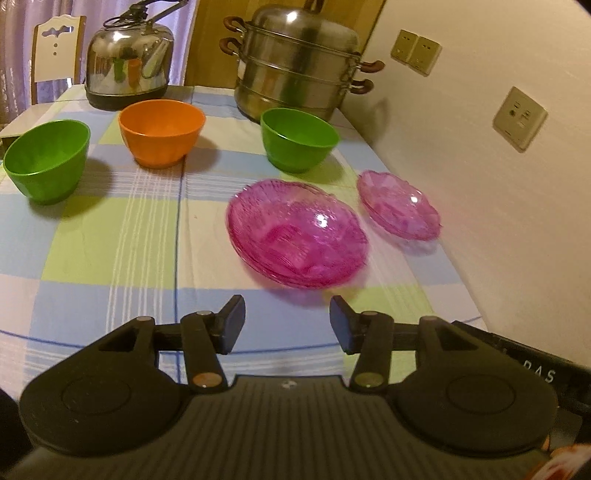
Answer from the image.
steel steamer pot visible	Yes.
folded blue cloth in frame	No.
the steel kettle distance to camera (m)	0.438
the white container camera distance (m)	No white container in view.
